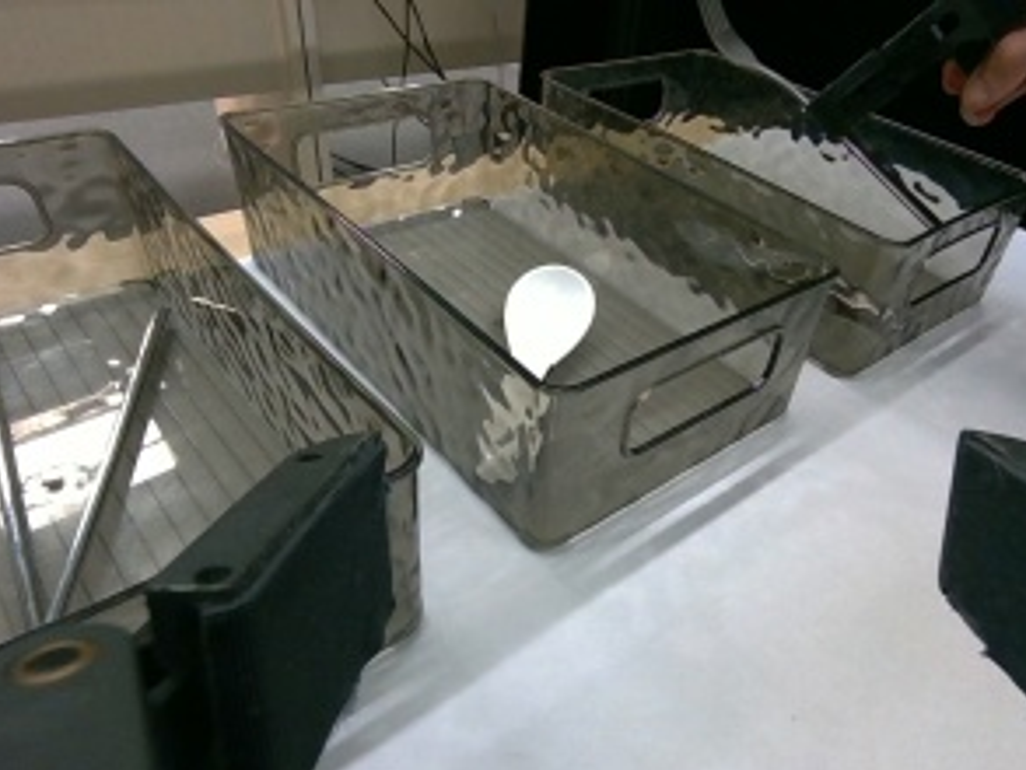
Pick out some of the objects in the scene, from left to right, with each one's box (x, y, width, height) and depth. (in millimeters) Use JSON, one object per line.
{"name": "metal chopstick", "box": [46, 308, 122, 315], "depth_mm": 291}
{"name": "gray transparent plastic bin", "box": [224, 80, 609, 470], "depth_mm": 451}
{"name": "white plastic spoon", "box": [504, 262, 91, 116], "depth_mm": 364}

